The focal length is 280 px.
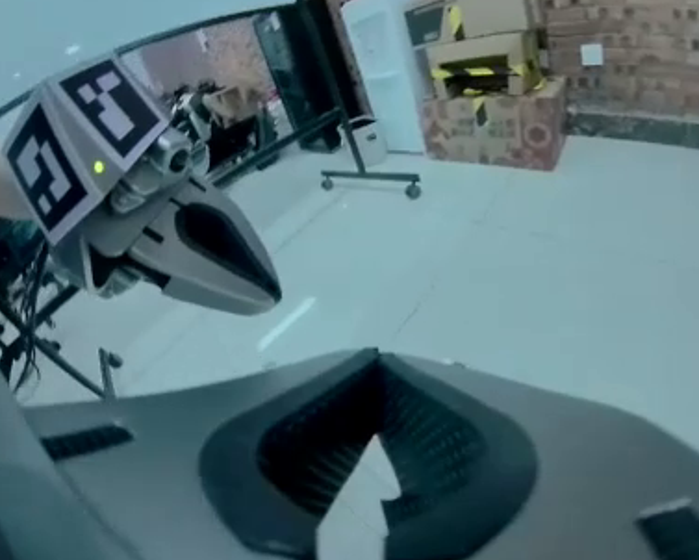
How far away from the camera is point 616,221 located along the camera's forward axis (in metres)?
0.571

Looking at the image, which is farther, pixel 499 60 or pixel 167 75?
pixel 167 75

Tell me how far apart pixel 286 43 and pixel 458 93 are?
3.532 ft

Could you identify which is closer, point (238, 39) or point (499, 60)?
point (499, 60)

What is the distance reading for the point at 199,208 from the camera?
0.616ft

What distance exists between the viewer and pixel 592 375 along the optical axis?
1.367 feet

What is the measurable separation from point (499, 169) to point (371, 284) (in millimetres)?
687

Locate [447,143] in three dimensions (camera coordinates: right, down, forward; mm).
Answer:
(418, -568, 1037)

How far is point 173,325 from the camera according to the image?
95.7 cm

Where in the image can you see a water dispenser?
(377,58)

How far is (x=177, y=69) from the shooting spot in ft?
8.968

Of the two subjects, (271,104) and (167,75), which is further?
(167,75)

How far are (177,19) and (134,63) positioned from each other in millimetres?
3869

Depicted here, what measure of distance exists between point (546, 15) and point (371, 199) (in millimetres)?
1078

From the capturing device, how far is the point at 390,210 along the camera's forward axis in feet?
3.291

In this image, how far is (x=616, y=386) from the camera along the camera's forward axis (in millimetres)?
381

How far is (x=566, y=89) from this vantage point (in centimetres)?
76.3

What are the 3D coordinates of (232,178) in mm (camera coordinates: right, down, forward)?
(-341, -273, 739)
